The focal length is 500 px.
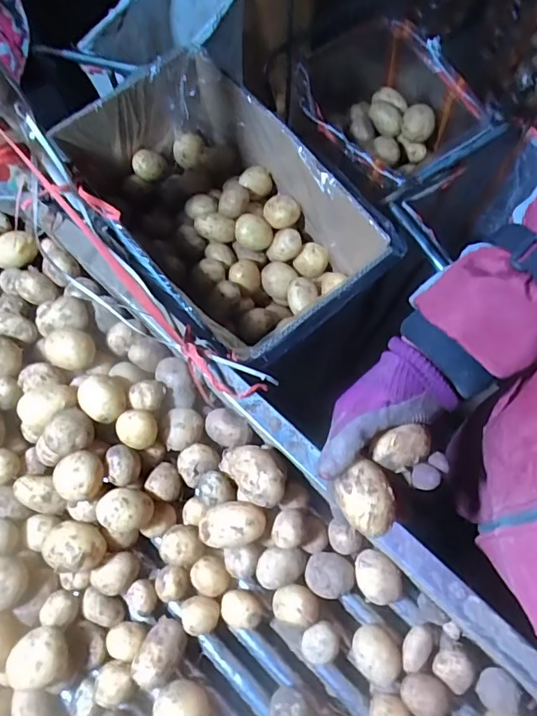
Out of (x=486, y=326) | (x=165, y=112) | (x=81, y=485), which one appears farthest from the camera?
(x=165, y=112)

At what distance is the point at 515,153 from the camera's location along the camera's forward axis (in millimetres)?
787

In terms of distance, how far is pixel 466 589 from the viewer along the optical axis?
43.2cm

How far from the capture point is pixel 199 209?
2.411 ft

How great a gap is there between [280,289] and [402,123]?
38.6 cm

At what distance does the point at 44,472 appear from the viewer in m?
0.515

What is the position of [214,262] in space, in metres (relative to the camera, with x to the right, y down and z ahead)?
(-0.076, -0.134, 0.701)

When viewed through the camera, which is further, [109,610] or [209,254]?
[209,254]

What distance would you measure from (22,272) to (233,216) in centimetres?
28.8

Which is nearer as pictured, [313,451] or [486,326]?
[486,326]

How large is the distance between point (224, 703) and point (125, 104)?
0.711 metres

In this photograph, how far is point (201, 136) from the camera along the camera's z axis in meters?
0.794

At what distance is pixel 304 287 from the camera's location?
27.26 inches

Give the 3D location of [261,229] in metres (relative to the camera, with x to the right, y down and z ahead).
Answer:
(-0.010, -0.181, 0.703)

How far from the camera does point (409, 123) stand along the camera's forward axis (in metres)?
0.841

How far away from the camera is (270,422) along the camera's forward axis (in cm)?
49.5

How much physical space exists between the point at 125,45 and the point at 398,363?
0.876 metres

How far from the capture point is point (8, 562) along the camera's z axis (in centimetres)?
45.5

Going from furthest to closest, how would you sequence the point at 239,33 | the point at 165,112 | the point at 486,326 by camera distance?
the point at 239,33
the point at 165,112
the point at 486,326

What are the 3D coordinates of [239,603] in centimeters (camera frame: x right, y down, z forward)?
(-2.7, 22.6, 46.0)

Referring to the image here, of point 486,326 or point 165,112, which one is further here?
point 165,112

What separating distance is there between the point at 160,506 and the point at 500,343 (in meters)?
0.341

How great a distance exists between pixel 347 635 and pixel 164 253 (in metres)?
0.517
